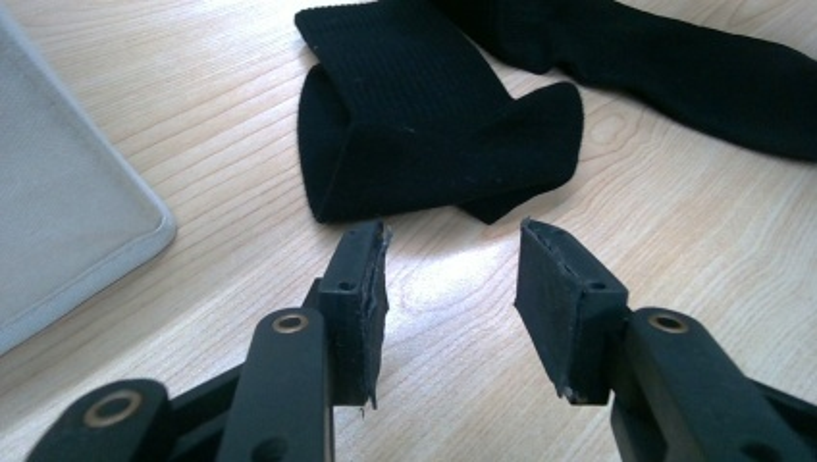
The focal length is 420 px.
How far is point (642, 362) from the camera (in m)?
0.06
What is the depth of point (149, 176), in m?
0.17
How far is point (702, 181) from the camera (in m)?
0.18
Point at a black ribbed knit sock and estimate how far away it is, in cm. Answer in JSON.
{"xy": [421, 139], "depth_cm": 15.2}
